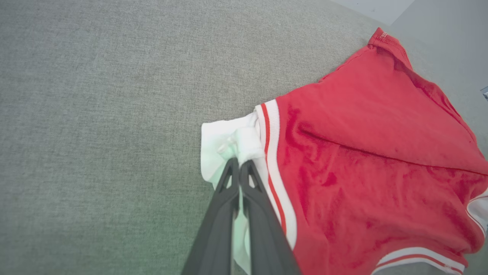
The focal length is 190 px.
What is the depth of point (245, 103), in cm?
16.7
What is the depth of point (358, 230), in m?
0.15
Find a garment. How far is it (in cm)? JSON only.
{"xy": [376, 164], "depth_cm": 18.6}
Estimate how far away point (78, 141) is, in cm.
12.2
